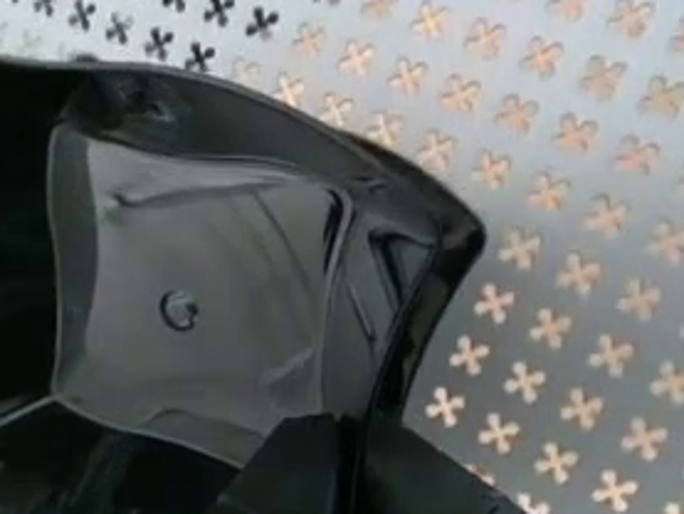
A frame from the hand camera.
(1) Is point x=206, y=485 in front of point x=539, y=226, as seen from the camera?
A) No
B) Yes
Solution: B
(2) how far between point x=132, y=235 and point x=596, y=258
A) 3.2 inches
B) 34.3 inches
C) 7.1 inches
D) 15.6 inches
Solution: A
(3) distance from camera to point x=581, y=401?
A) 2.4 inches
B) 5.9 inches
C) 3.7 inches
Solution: B
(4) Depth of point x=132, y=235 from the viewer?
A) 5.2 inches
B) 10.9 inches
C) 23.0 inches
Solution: A
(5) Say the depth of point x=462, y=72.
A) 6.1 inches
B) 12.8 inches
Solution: A
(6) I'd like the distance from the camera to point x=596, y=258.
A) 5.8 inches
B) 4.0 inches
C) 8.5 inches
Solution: A
